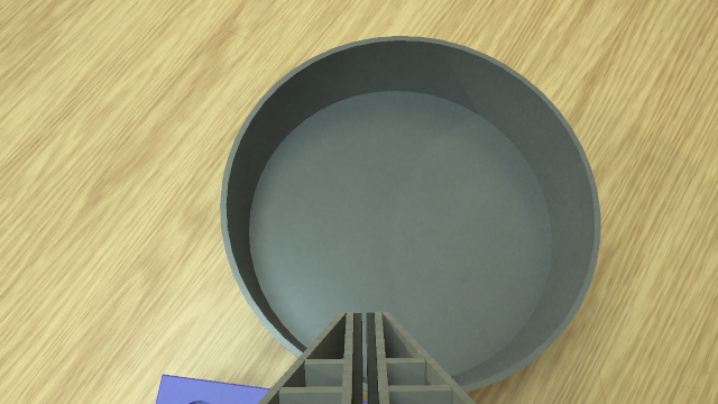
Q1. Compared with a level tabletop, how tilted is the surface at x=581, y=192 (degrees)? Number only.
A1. 87

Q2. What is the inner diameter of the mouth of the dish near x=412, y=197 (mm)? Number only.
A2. 142

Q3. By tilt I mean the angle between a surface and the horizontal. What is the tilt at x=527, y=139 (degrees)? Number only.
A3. 79

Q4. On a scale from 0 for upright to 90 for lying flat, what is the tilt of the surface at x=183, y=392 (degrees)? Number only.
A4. 90

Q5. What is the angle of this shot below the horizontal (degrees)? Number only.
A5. 70

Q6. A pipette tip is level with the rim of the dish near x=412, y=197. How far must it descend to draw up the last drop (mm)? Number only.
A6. 35

